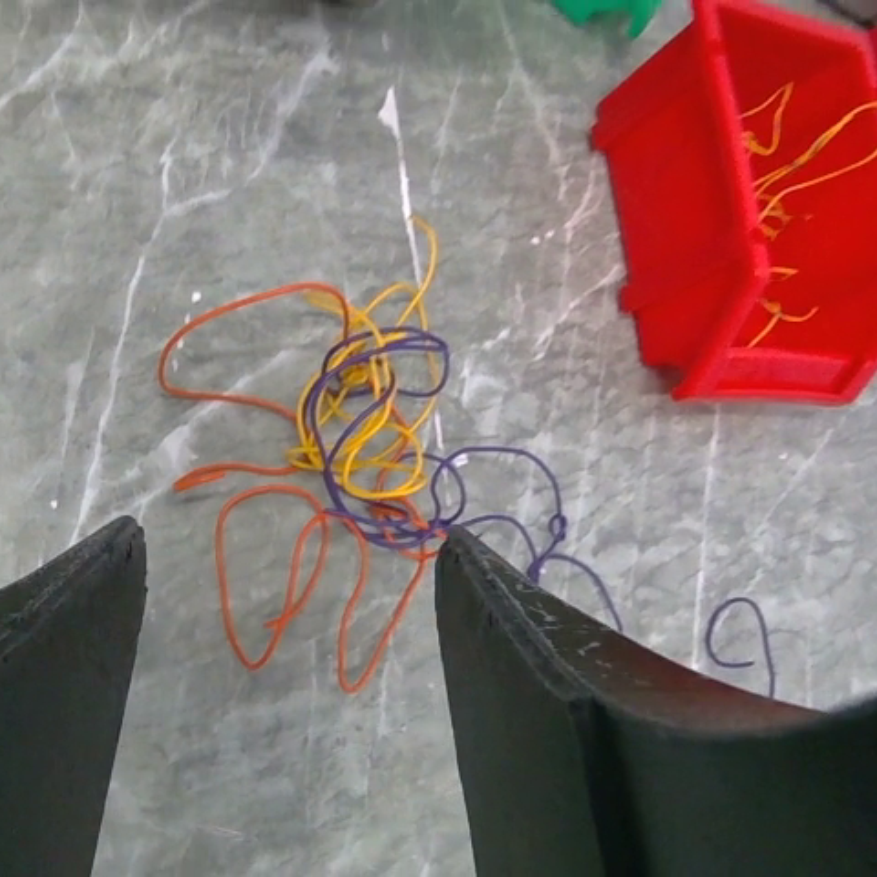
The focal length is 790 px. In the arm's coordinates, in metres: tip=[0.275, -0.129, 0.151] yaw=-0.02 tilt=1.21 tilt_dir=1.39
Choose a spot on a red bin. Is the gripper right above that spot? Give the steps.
Red bin: pixel (709, 269)
Where the gripper would land: (142, 598)
Gap right in the picture ~ 0.220 m
Gap up in the picture ~ 0.146 m
Picture right, in the arm's axes = (cos(yaw), sin(yaw)) = (cos(-0.02), sin(-0.02)) = (1.000, -0.020)
Picture up, in the arm's axes = (-sin(yaw), cos(yaw)) = (0.020, 1.000)
Move = gap right * picture right + gap up * picture up = 0.220 * (1.000, -0.020) + 0.146 * (0.020, 1.000) = (0.223, 0.142) m
Goal = tip + move = (0.275, -0.129) + (0.223, 0.142) = (0.498, 0.013) m
Length of the move = sqrt(0.223**2 + 0.142**2) = 0.264 m
Lined up (within 0.02 m)? 0.264 >= 0.02, so no
